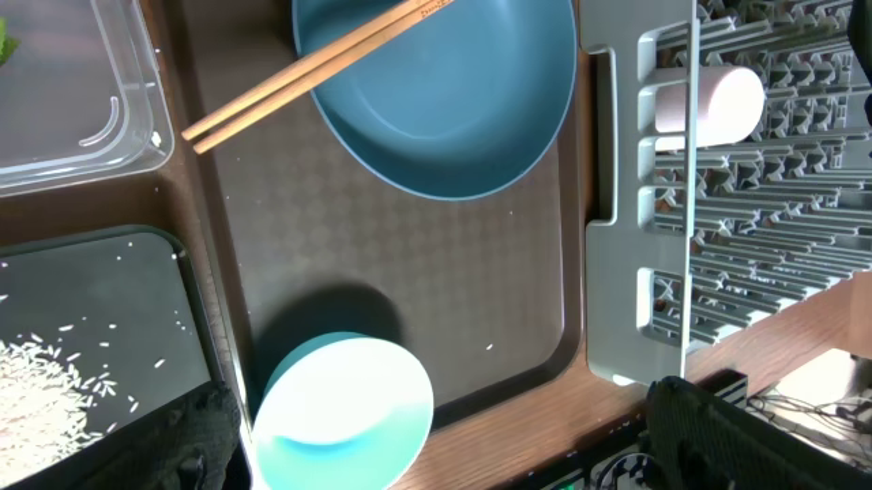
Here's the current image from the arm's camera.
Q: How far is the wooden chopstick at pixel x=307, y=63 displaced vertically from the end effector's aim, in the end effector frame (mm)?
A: up by 57
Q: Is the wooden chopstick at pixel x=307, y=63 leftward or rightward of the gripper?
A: left
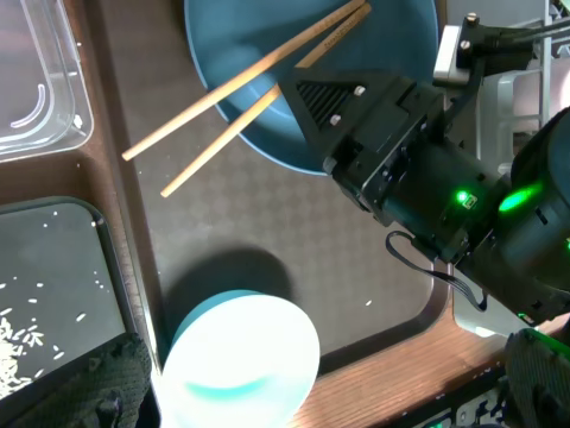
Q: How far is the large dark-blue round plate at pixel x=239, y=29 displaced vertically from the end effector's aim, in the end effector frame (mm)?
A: up by 70
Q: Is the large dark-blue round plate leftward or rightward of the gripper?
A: left
